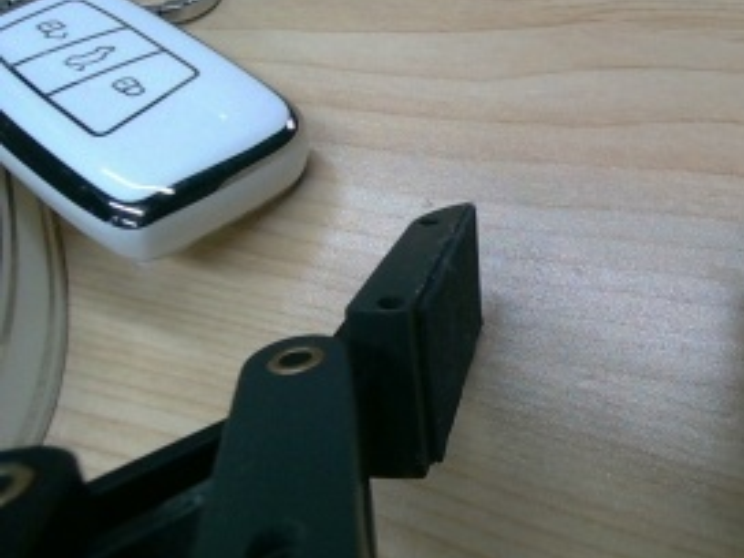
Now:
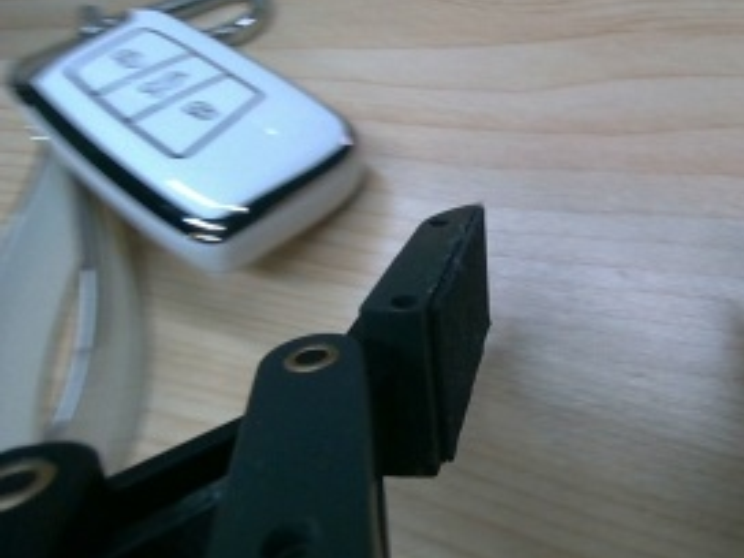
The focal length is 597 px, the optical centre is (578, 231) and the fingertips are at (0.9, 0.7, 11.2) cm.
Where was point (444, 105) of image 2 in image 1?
[400, 91]
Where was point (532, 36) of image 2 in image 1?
[495, 24]
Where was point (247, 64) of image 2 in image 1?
[187, 41]
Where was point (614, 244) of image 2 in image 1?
[570, 240]
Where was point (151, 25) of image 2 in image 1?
out of view
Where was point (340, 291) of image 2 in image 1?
[278, 283]
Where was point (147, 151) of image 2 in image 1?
[65, 128]
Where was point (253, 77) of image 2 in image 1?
[190, 55]
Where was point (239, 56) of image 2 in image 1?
[179, 32]
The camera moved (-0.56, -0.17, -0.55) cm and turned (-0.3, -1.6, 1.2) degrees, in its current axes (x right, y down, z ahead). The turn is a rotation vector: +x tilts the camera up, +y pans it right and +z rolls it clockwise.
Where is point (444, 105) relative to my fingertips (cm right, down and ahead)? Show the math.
Same point in image 1: (400, 91)
Lens distortion: small
With the camera's turn undone = (400, 91) rotated by (0.3, 1.6, -1.2) degrees = (415, 92)
Disparity in x = 415 - 444 = -29 px
Pixels from centre = 415 - 578 = -163 px
Depth = (focal length * move right - pixels from centre * move ahead) / disparity = (597 * (-0.56) - (-163) * (-0.55)) / (-29) = (-334.32 - 89.65) / (-29) = -423.97 / (-29) = 14.6 cm
Right of the camera = (x - centre x) * depth / focal length = (444 - 578) * 14.6 / 597 = -3.3 cm
Down from the camera = (y - centre y) * depth / focal length = (105 - 231) * 14.6 / 597 = -3.1 cm
Offset = (right, down, depth) - fingertips = (-3.3, -3.1, 14.6) - (0.9, 0.7, 11.2) = (-4.2, -3.8, 3.4) cm
Between the fingers? no
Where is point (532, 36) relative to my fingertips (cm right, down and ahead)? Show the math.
Same point in image 1: (495, 24)
Lens distortion: small
With the camera's turn undone = (495, 24) rotated by (0.3, 1.6, -1.2) degrees = (507, 23)
Disparity in x = 507 - 532 = -25 px
Pixels from centre = 507 - 578 = -71 px
Depth = (focal length * move right - pixels from centre * move ahead) / disparity = (597 * (-0.56) - (-71) * (-0.55)) / (-25) = (-334.32 - 39.05) / (-25) = -373.37 / (-25) = 14.9 cm
Right of the camera = (x - centre x) * depth / focal length = (532 - 578) * 14.9 / 597 = -1.1 cm
Down from the camera = (y - centre y) * depth / focal length = (36 - 231) * 14.9 / 597 = -4.9 cm
Offset = (right, down, depth) - fingertips = (-1.1, -4.9, 14.9) - (0.9, 0.7, 11.2) = (-2.0, -5.6, 3.7) cm
Between the fingers? no
